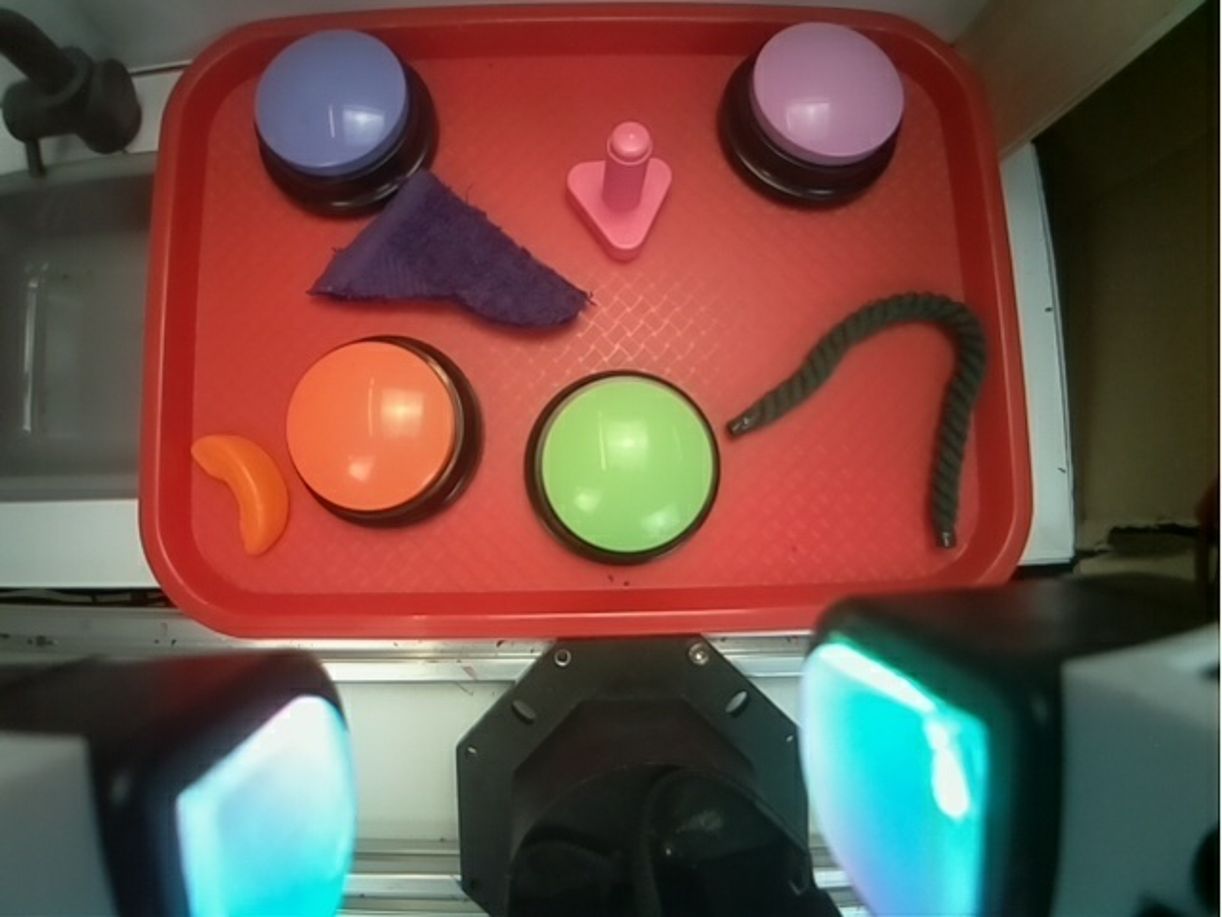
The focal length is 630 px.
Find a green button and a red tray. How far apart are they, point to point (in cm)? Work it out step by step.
Green button: pixel (627, 465), depth ~ 27.1 cm
Red tray: pixel (800, 553), depth ~ 30.2 cm
Gap in the image plane ~ 9.6 cm
Depth gap = 30.2 - 27.1 = 3.1 cm
Total distance = sqrt(gap in the image plane**2 + depth gap**2) = sqrt(9.6**2 + 3.1**2) = 10.1 cm
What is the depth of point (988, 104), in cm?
30.5
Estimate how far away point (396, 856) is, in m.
0.301
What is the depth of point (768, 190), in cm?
30.6
